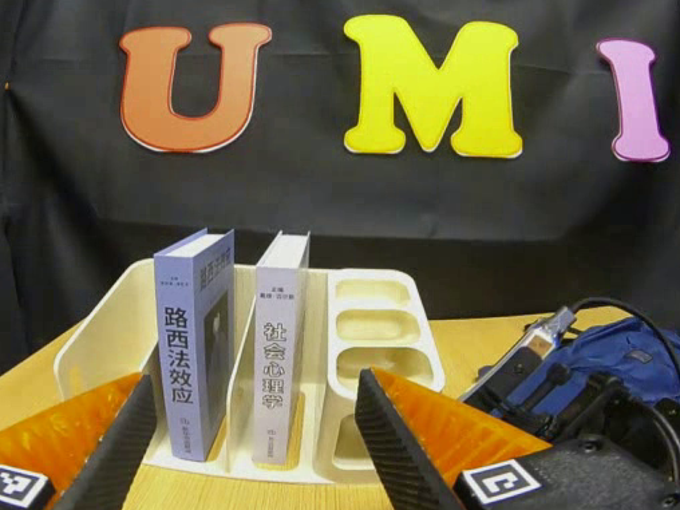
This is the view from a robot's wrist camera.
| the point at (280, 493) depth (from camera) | 33.2 cm. |
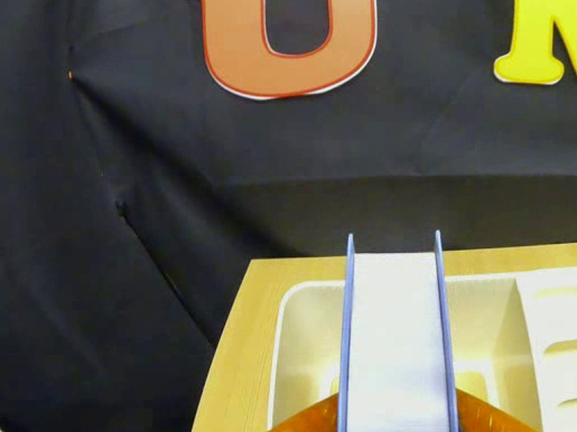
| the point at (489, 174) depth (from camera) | 49.7 cm. |
